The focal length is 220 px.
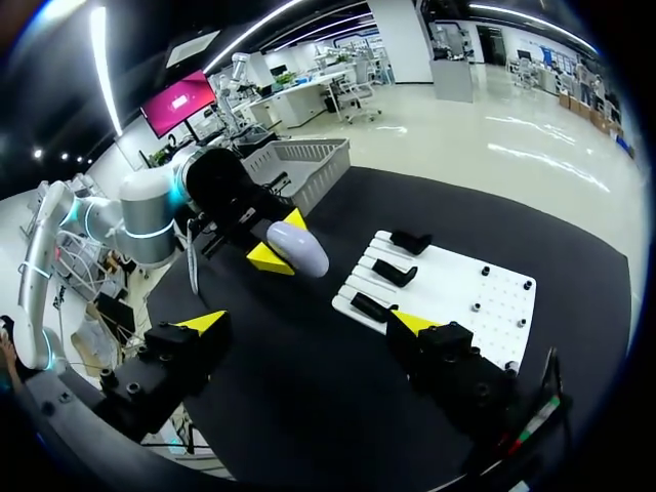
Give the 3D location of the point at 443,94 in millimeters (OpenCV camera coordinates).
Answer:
(2106, -2392, 2518)

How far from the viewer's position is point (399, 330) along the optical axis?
93mm

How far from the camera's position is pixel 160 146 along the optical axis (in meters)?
3.968

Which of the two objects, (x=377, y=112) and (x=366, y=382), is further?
(x=377, y=112)

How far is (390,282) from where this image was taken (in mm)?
302

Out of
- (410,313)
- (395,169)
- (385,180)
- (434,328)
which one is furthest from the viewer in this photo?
(395,169)

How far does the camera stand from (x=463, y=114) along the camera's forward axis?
210.1cm

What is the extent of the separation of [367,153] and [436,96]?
227.4 cm

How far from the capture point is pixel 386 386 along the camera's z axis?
21.1cm

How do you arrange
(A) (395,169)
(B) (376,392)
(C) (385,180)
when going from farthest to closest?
(A) (395,169), (C) (385,180), (B) (376,392)

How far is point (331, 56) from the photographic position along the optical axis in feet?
11.447

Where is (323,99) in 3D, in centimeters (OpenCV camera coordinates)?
(14.9, -272.0, 359.7)

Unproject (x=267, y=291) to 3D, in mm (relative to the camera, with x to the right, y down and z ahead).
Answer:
(-87, 94, 376)

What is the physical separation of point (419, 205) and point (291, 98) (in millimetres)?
3705

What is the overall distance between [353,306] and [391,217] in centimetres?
18.6

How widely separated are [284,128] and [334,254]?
4090 millimetres

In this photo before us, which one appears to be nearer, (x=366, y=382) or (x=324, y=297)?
(x=366, y=382)

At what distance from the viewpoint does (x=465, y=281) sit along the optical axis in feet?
0.829

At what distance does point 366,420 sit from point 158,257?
409 mm

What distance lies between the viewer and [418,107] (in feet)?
8.555

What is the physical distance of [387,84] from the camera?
4.056 m

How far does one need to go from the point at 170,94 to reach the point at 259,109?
120.56 inches
